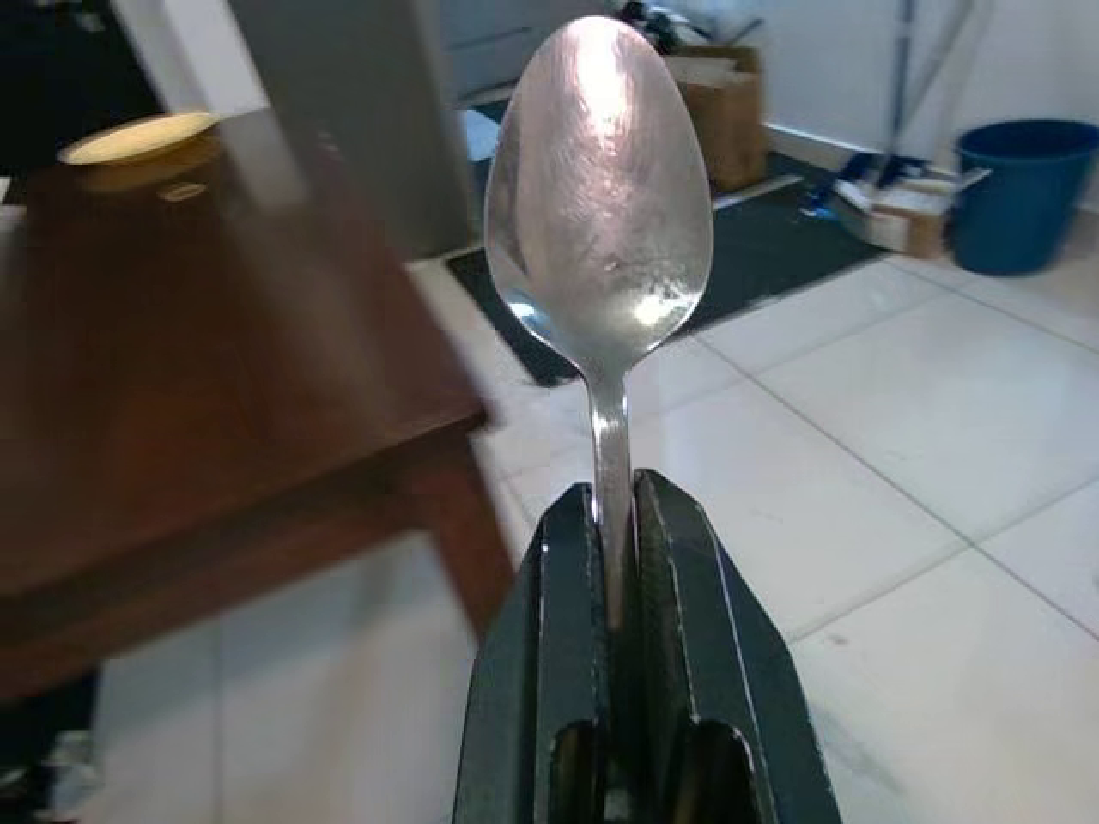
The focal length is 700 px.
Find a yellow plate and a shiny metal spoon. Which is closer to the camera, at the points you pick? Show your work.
Yellow plate: at (155, 136), depth ≈ 94.9 cm
Shiny metal spoon: at (596, 210), depth ≈ 11.9 cm
Depths: 11.9 < 94.9
Closer to the camera: shiny metal spoon
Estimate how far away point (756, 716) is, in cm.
6.6
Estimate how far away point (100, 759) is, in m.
0.940
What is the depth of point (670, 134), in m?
0.117
